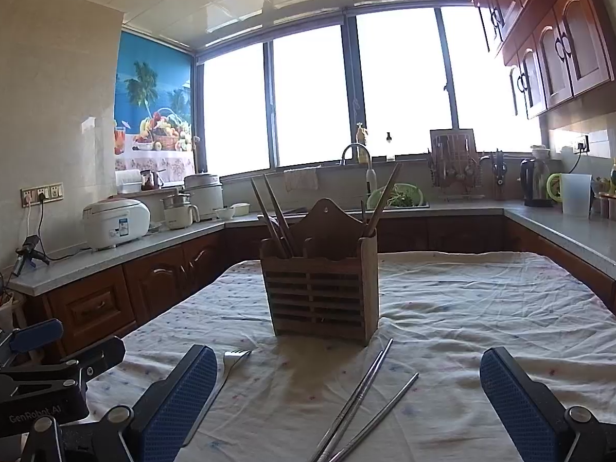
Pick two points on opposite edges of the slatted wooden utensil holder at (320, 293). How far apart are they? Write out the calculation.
True size ~ 18.6 cm
Opposite edges: (317, 202), (321, 335)
Size in the image = sqrt((321 - 317)**2 + (335 - 202)**2) = 133 px
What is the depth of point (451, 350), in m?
0.359
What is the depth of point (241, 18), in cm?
180.3
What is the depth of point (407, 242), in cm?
143.0
